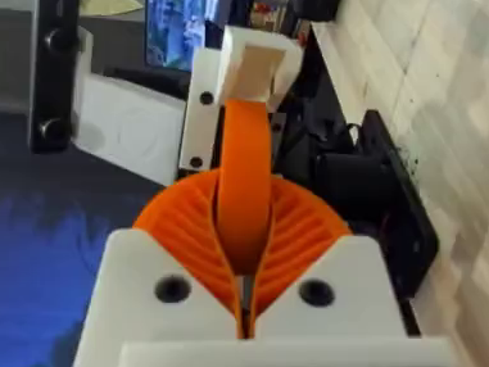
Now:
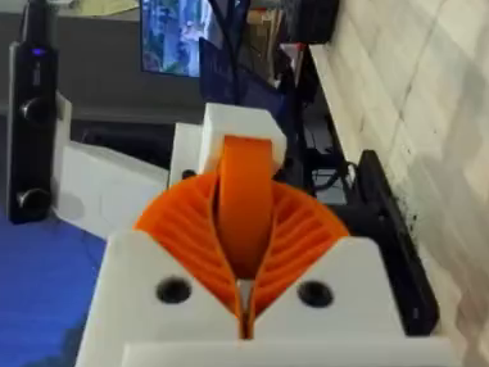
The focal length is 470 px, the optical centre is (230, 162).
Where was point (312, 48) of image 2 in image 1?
[316, 29]
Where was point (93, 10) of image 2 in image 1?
[97, 10]
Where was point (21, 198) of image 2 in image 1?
[43, 127]
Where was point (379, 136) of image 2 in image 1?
[382, 97]
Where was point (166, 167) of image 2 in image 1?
[183, 98]
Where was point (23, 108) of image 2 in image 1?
[47, 39]
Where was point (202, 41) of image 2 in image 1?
[208, 25]
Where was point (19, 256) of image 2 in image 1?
[17, 251]
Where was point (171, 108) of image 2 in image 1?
hidden
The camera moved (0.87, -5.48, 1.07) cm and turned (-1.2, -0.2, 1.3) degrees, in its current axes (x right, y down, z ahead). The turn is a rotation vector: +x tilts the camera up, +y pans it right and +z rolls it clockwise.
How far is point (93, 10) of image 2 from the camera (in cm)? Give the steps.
Match in image 1: (97, 10)
Lens distortion: small
Without the rotation = (97, 10) rotated by (1.2, 0.2, -1.3) degrees = (94, 2)
Parallax in y = 2 − 10 = -8 px, too small to triangulate
Estimated depth ≈ 307.9 cm
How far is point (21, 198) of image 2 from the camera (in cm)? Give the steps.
Match in image 1: (43, 127)
Lens distortion: small
Without the rotation = (43, 127) rotated by (1.2, 0.2, -1.3) degrees = (44, 121)
Parallax in y = 121 − 198 = -77 px
Pixels from centre = 121 − 162 = -41 px
Depth = (focal length × move down − pixels from centre × move ahead) ÷ parallax = (470 × (-5.48) − (-41) × 1.07) ÷ (-77) = (-2575.6 − (-43.87)) ÷ (-77) = -2531.73 ÷ (-77) = 32.9 cm
